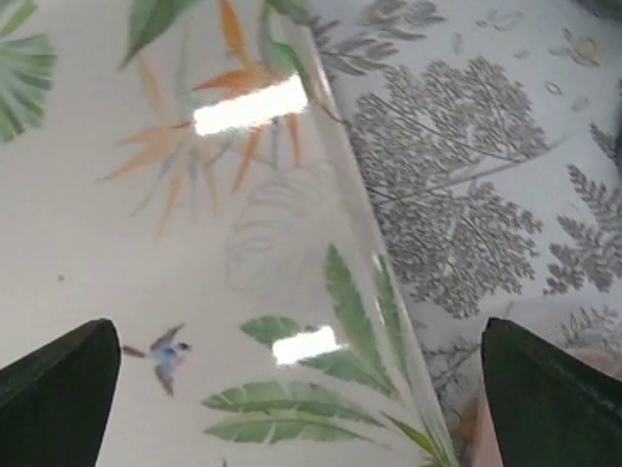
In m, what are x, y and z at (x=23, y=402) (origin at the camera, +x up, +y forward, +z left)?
(-0.025, 0.098, 0.043)

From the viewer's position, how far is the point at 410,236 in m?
0.284

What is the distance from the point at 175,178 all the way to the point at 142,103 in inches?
1.35

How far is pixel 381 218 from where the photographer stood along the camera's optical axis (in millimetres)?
284

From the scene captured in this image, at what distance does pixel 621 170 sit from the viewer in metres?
0.265

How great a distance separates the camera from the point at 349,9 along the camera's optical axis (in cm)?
27.3

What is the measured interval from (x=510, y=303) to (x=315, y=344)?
84 millimetres

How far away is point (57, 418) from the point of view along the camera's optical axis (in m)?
0.112

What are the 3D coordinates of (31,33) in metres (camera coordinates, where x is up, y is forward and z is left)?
(0.085, 0.284, 0.119)

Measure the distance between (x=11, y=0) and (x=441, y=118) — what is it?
18.7 cm

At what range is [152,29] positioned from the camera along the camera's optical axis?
27.8 centimetres

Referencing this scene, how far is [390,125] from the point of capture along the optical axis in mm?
278

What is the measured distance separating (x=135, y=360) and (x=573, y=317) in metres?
0.191

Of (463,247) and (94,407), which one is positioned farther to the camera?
(463,247)

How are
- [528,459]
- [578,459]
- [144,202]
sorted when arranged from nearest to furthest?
[578,459] < [528,459] < [144,202]

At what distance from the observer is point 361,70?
0.276m

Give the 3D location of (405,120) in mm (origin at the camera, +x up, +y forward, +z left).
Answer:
(46, 277, -39)

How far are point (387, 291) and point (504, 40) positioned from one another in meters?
0.112

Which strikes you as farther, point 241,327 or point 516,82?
point 241,327

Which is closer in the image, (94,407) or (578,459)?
(578,459)

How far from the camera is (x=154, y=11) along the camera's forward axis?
0.910ft

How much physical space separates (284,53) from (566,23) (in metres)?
0.112

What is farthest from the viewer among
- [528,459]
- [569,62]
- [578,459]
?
[569,62]
